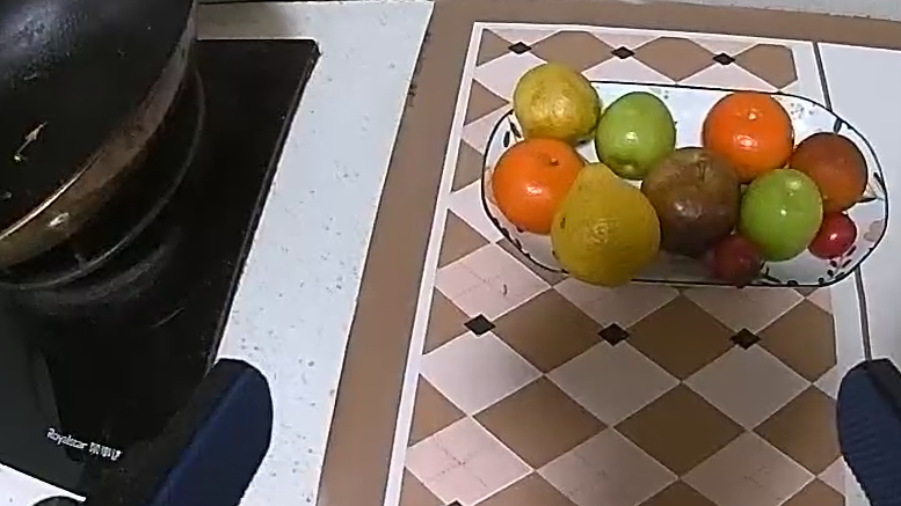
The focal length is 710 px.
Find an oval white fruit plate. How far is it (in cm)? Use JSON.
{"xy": [865, 231], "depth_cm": 43.9}
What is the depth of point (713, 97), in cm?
51.0
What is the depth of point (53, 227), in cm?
33.5
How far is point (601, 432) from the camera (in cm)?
39.1
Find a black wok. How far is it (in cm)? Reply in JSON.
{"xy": [36, 92], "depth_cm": 47.3}
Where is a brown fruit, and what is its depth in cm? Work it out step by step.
Pixel: (694, 198)
Edge pixels: (678, 149), (712, 248)
Size in the image = √((712 − 678)² + (248 − 149)²) = 105 px
Physical size ≈ 6.3 cm
Depth = focal length × physical size ÷ size in the image = 710 × 6.3 ÷ 105 = 42.6 cm
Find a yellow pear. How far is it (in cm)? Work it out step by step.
Pixel: (604, 231)
Edge pixels: (576, 279), (635, 186)
Size in the image = √((635 − 576)² + (279 − 186)²) = 110 px
Physical size ≈ 6.1 cm
Depth = focal length × physical size ÷ size in the image = 710 × 6.1 ÷ 110 = 39.4 cm
